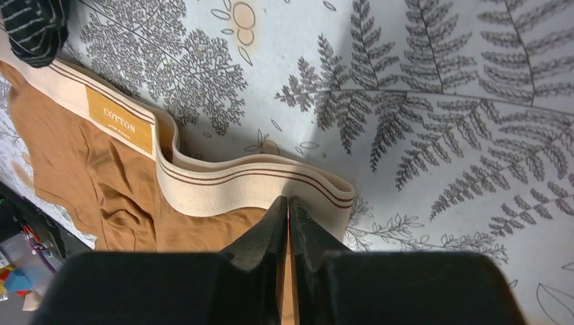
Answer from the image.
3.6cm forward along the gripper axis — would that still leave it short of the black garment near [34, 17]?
yes
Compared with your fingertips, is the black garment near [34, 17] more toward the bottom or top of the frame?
top
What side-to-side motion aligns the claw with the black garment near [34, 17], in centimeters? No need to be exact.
12cm left
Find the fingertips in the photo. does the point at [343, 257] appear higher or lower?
lower
